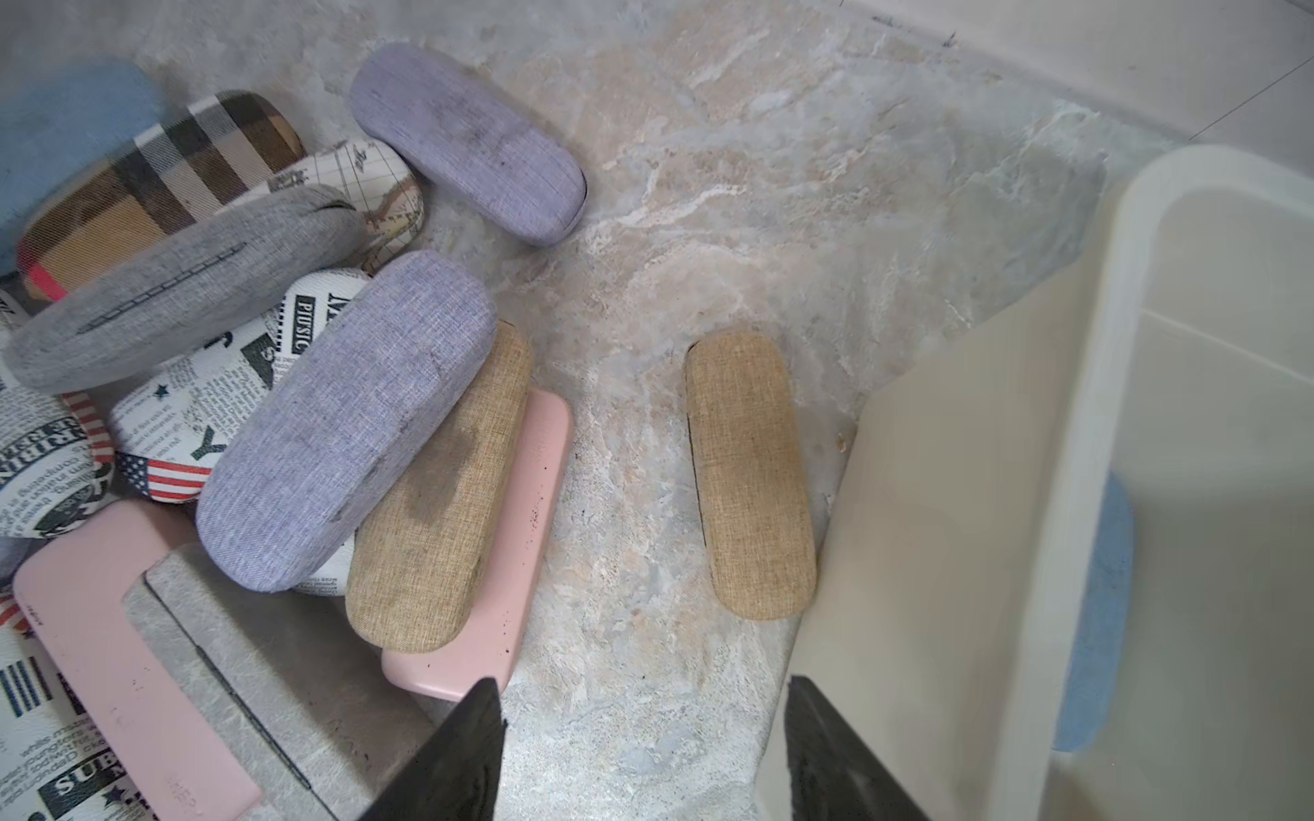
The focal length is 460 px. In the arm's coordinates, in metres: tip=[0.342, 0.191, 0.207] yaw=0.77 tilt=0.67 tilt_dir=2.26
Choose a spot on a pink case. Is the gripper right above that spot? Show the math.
Pink case: at (481, 654)
Going straight down, the gripper lands at: (617, 591)
Offset right in the picture ≈ -0.073 m
Offset up in the picture ≈ -0.027 m
Picture right, in the arm's axes = (cos(yaw), sin(yaw)) = (cos(0.77), sin(0.77)) = (0.718, 0.696)
Picture up, in the arm's axes = (-sin(yaw), cos(yaw)) = (-0.696, 0.718)
Move = offset right × picture right + offset up × picture up = -0.073 × (0.718, 0.696) + (-0.027) × (-0.696, 0.718) = (-0.034, -0.070) m
Goal = tip + move = (0.342, 0.191) + (-0.034, -0.070) = (0.308, 0.121) m
Distance to move = √((-0.034)² + (-0.070)²) = 0.078 m
Lined up (within 0.02 m)? 0.078 ≥ 0.02, so no
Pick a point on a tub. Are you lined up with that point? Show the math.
Tub: at (1184, 271)
Going straight down, the gripper lands at: (617, 591)
Offset right in the picture ≈ 0.212 m
Offset up in the picture ≈ 0.126 m
Picture right, in the arm's axes = (cos(yaw), sin(yaw)) = (cos(0.77), sin(0.77)) = (0.718, 0.696)
Picture up, in the arm's axes = (-sin(yaw), cos(yaw)) = (-0.696, 0.718)
Move = offset right × picture right + offset up × picture up = 0.212 × (0.718, 0.696) + 0.126 × (-0.696, 0.718) = (0.065, 0.238) m
Goal = tip + move = (0.342, 0.191) + (0.065, 0.238) = (0.407, 0.429) m
Distance to move = √(0.065² + 0.238²) = 0.247 m
Lined up (within 0.02 m)? 0.247 ≥ 0.02, so no
